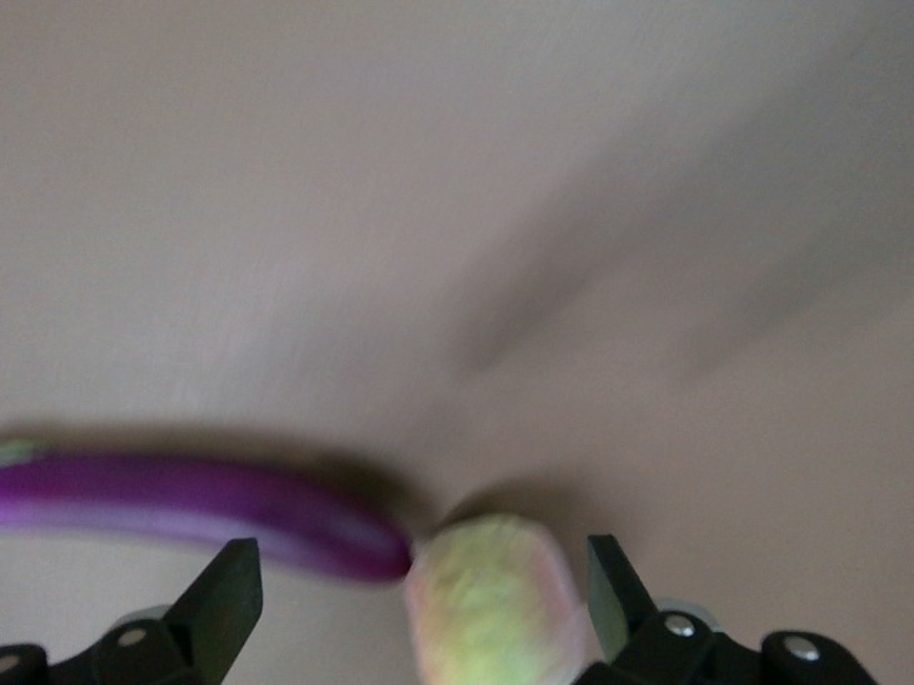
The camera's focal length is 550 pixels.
**If someone looked at this image through the back of the sheet, on which side of the peach would they see the eggplant, left or right?**
right

**Which of the two gets the larger horizontal pixel coordinate, the eggplant or the peach?**
the peach

